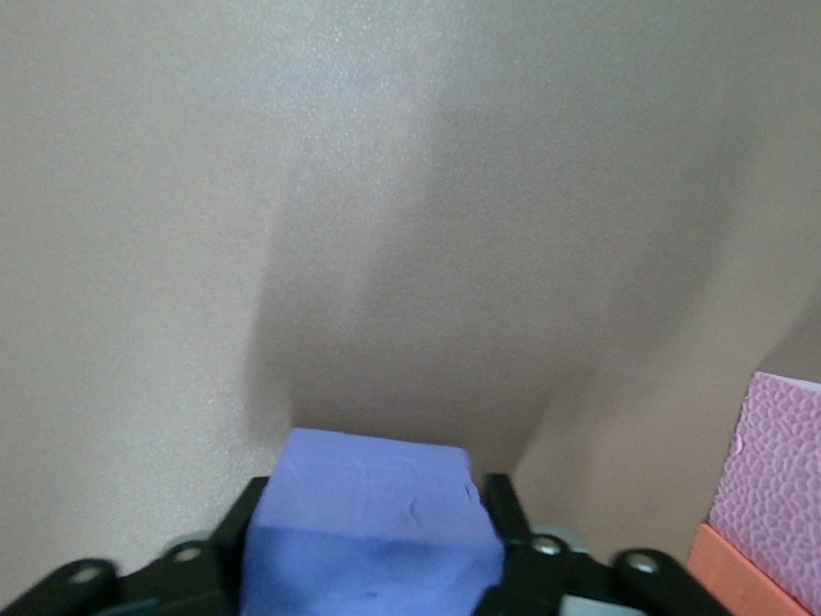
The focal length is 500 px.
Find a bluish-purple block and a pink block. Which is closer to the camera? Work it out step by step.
Bluish-purple block: pixel (372, 526), depth ~ 11.7 cm
Pink block: pixel (765, 512), depth ~ 16.0 cm
Comparison: 11.7 < 16.0
Answer: bluish-purple block
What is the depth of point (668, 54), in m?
0.16
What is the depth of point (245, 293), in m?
0.17
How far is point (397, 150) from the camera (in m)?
0.16
